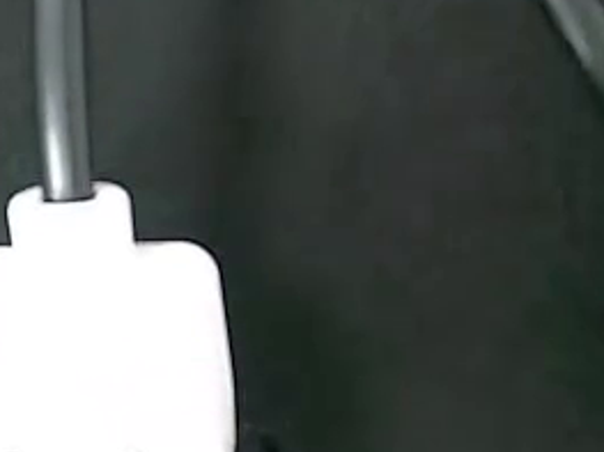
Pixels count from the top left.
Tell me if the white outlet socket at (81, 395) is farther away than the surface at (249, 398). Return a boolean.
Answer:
false
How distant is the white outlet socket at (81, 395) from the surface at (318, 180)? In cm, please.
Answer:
4.5 cm
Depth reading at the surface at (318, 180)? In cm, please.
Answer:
13.2 cm
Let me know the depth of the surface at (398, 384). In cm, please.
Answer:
13.9 cm
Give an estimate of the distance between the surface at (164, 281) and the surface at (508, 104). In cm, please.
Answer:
5.4 cm
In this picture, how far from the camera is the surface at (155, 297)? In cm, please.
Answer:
10.2 cm
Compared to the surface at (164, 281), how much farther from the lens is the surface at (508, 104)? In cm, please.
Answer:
3.2 cm
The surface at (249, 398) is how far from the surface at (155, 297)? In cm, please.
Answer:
3.9 cm
